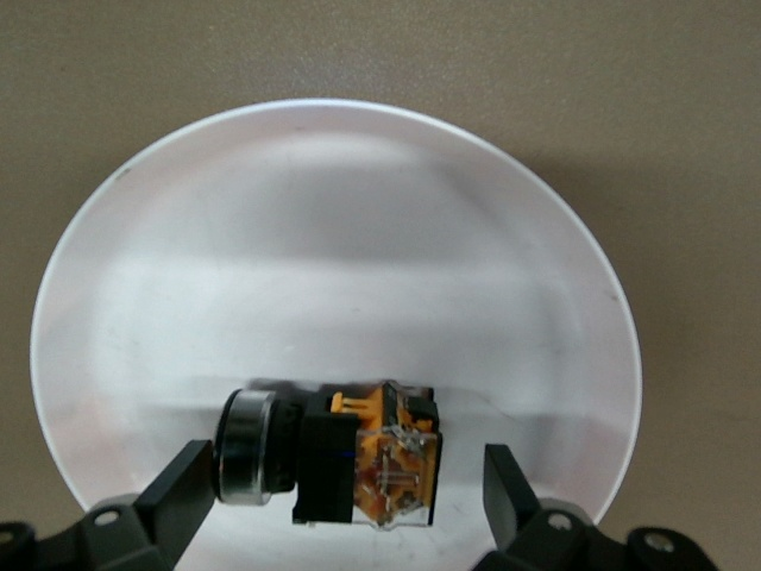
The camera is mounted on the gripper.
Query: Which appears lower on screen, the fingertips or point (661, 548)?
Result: Point (661, 548).
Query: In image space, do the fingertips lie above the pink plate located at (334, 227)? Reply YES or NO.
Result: NO.
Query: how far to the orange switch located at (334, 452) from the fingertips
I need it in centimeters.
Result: 3.1 cm.
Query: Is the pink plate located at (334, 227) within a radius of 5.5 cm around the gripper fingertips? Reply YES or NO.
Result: NO.
